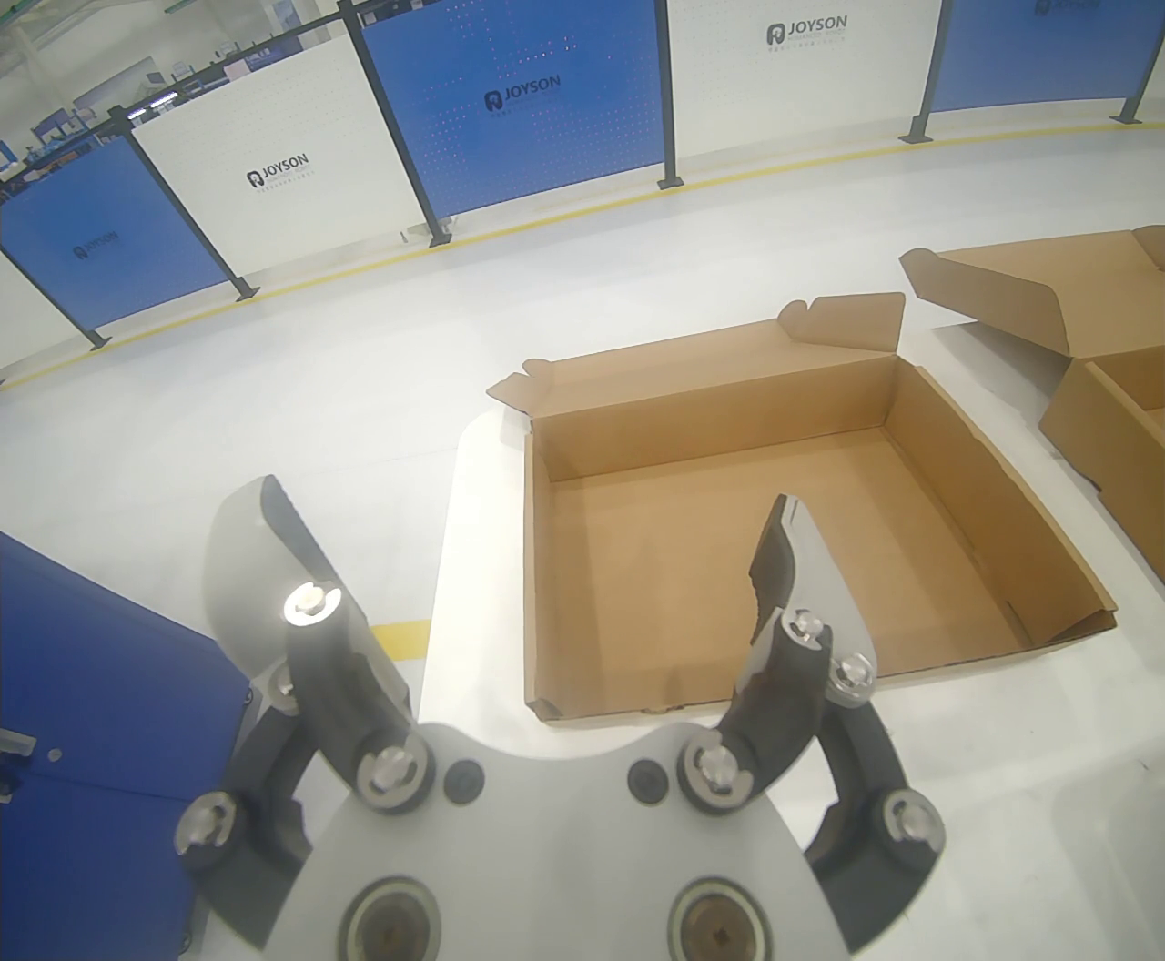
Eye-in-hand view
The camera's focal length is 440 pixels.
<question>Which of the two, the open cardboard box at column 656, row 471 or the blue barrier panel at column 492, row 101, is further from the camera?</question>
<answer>the blue barrier panel</answer>
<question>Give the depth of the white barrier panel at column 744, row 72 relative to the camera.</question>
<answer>226 cm</answer>
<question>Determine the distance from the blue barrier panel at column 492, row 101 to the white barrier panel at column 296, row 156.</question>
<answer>128 cm</answer>
